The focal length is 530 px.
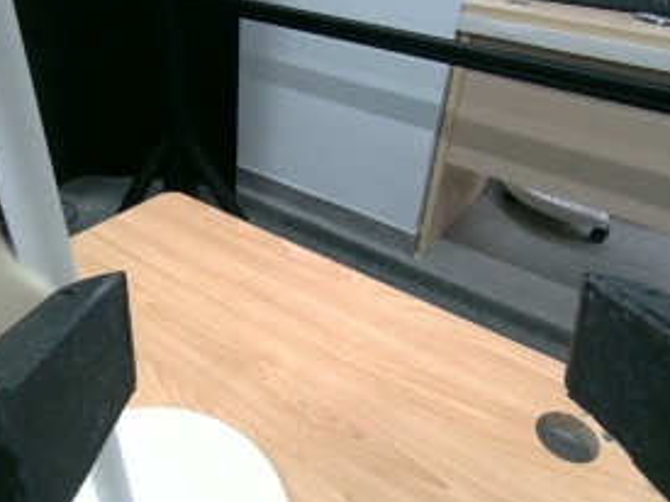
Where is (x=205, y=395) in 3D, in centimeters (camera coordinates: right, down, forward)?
(-10.9, 12.2, 43.5)

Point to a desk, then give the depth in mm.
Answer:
(629, 152), 1247 mm

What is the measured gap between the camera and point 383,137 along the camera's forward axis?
1532 mm

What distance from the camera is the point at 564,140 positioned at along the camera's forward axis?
1.31 m

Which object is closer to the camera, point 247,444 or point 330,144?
point 247,444

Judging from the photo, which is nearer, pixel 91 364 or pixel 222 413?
pixel 91 364

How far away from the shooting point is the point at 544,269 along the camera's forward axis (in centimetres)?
166.0

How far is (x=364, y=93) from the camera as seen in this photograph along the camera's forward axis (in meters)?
1.50

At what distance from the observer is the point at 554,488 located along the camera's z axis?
15.44 inches

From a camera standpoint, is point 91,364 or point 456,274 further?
point 456,274

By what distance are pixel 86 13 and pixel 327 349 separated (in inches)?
56.99

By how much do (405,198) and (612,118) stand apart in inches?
22.45

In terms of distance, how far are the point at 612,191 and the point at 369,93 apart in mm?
669

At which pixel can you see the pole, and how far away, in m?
(10, 179), 0.165 m

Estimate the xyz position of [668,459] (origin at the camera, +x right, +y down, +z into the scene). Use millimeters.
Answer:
(48, 30, 78)

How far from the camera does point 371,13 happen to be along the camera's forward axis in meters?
1.40

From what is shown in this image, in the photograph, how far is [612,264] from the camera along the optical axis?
5.638ft

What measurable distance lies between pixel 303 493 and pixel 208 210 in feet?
1.32

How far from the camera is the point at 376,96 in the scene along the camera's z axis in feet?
4.87
